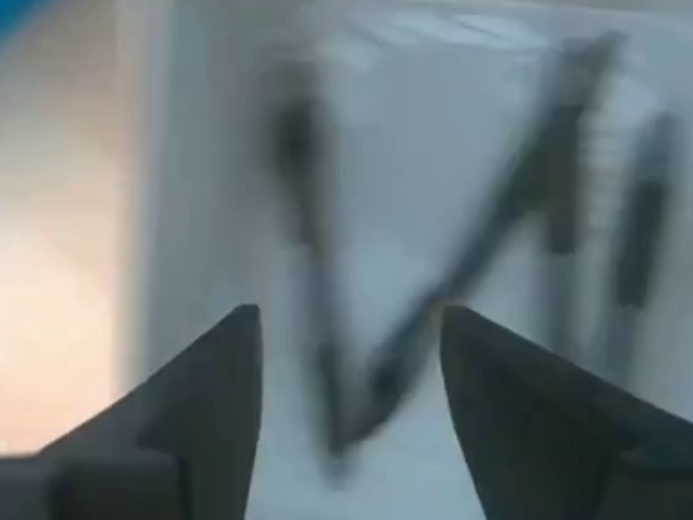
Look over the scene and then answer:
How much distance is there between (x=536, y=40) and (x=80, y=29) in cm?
14.5

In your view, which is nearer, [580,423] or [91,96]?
[580,423]

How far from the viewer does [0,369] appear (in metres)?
0.226

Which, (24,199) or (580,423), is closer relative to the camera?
(580,423)

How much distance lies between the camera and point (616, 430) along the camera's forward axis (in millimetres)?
68

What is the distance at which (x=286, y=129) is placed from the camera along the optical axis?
0.611ft

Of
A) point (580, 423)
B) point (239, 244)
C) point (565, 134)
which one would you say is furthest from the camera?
point (239, 244)

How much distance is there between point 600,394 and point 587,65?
124 millimetres

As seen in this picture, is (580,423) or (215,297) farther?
(215,297)

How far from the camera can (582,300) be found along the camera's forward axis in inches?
7.42

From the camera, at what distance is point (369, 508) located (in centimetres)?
21.6

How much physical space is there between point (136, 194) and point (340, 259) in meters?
0.075

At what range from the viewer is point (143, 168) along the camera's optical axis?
0.646 ft

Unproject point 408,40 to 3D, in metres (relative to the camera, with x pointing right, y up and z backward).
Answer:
(0.018, 0.065, -0.175)

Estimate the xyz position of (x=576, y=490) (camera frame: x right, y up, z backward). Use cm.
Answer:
(2.6, -2.6, -6.9)

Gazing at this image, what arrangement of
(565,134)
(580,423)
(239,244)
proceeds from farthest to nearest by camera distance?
(239,244), (565,134), (580,423)

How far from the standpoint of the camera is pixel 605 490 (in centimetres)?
6.4

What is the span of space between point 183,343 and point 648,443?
0.172 m

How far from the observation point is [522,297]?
0.190 m

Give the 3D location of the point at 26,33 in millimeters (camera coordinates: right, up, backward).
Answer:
(-110, 78, -190)

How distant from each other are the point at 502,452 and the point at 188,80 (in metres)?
0.153

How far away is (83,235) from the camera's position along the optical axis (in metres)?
0.206

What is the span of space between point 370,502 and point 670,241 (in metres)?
0.132
